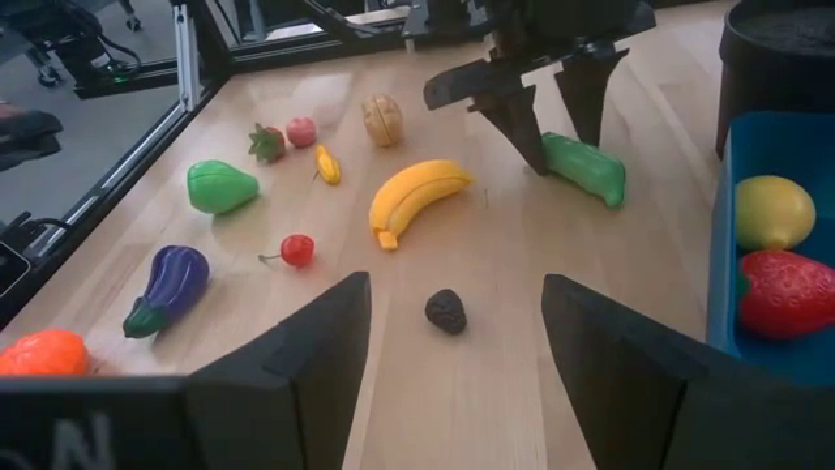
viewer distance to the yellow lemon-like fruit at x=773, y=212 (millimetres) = 234
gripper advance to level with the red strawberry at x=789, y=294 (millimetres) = 81
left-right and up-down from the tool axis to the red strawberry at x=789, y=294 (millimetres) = right: 167 / down: 42
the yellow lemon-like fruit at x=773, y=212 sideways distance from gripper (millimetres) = right: 189
